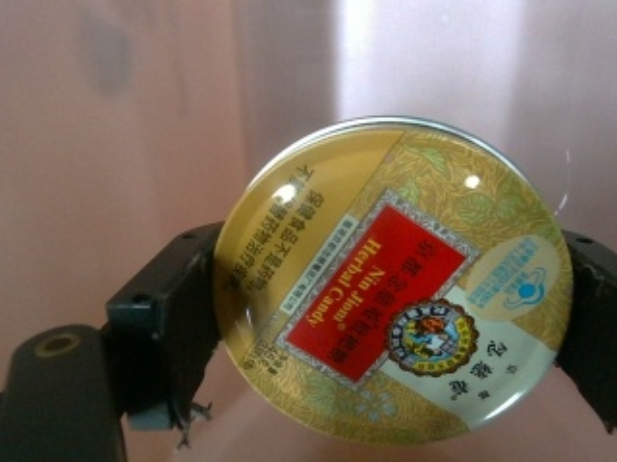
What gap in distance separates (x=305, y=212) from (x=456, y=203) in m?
0.03

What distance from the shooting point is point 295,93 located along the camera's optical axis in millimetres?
149

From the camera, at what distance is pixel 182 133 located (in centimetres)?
16.5

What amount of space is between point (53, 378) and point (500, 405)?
0.08 meters

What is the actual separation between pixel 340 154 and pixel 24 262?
198 mm

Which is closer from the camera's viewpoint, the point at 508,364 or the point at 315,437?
the point at 508,364

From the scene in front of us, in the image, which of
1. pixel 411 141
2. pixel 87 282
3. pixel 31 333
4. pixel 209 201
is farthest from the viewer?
pixel 31 333

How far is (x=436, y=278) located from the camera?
0.248ft

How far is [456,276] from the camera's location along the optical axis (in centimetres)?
7.5

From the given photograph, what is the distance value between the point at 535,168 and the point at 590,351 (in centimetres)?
8.1

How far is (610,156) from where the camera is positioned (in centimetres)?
13.0

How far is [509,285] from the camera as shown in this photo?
74 millimetres

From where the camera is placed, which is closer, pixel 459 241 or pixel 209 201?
pixel 459 241

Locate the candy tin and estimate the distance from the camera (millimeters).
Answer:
(392, 280), 77 millimeters

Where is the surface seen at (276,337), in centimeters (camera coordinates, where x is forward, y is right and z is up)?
(8.5, -0.6, -2.1)

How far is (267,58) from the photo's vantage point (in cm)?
14.7

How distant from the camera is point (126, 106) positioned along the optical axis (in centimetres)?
16.6

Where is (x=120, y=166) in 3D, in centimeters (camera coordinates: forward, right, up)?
(17.7, -7.7, 2.6)

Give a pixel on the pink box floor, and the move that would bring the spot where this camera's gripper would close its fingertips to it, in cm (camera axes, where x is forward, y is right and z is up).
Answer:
[74,145], offset (6.7, -11.2, 4.2)
